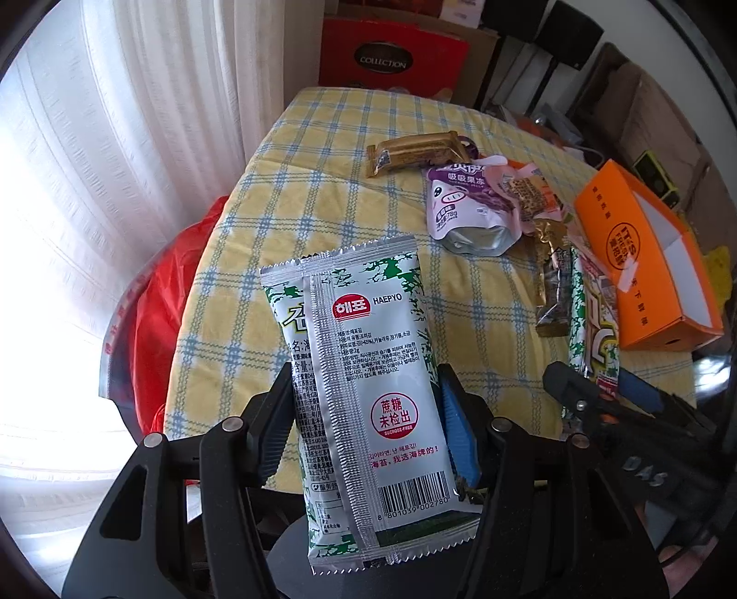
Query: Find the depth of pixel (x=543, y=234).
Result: Maybe 169 millimeters.
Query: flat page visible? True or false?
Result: False
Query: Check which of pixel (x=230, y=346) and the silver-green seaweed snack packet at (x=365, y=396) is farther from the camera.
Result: pixel (x=230, y=346)
